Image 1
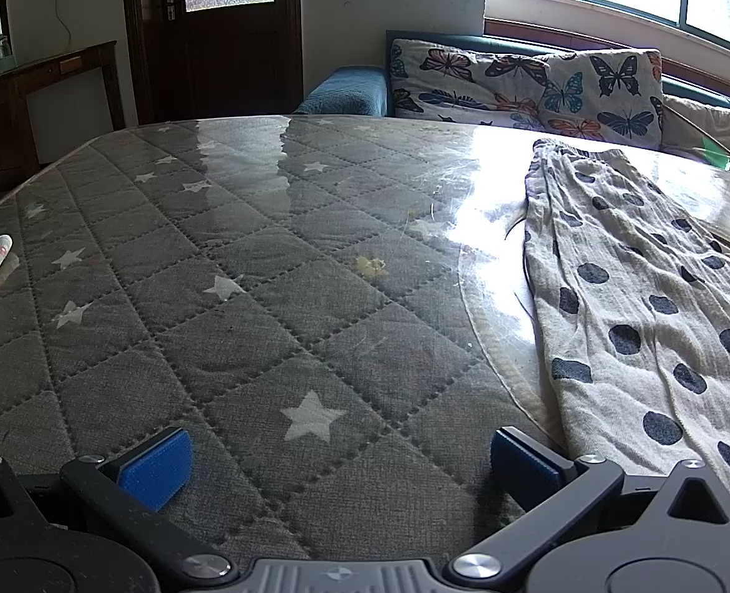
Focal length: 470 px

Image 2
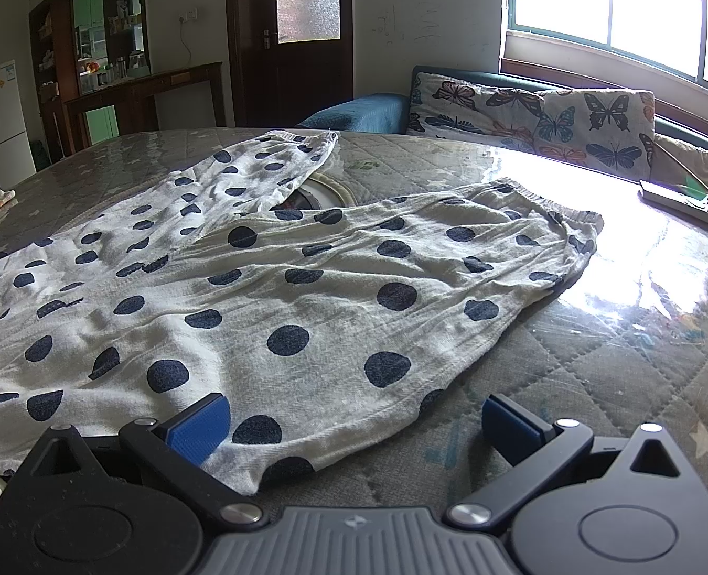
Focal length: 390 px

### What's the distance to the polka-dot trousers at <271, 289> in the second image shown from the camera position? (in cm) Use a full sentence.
The distance between the lens and the polka-dot trousers at <271, 289> in the second image shown is 23 centimetres.

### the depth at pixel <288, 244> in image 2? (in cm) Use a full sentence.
Pixel <288, 244> in image 2 sits 28 centimetres from the camera.

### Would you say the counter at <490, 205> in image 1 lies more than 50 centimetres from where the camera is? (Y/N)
N

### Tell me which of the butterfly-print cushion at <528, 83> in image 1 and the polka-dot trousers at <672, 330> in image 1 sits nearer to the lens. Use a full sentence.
When the butterfly-print cushion at <528, 83> in image 1 and the polka-dot trousers at <672, 330> in image 1 are compared by distance to the camera, the closer is the polka-dot trousers.

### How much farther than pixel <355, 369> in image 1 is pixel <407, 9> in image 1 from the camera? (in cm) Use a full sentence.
Pixel <407, 9> in image 1 sits deeper in the scene than pixel <355, 369> in image 1, by 152 centimetres.

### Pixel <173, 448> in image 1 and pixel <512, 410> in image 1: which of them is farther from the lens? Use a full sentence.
Of pixel <173, 448> in image 1 and pixel <512, 410> in image 1, the camera is farther from pixel <512, 410> in image 1.

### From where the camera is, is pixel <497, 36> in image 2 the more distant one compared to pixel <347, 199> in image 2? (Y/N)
Y

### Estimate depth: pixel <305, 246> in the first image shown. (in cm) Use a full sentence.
The photo places pixel <305, 246> in the first image shown at a depth of 28 centimetres.

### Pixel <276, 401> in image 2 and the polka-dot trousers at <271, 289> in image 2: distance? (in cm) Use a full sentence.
distance from pixel <276, 401> in image 2 to the polka-dot trousers at <271, 289> in image 2 is roughly 9 centimetres

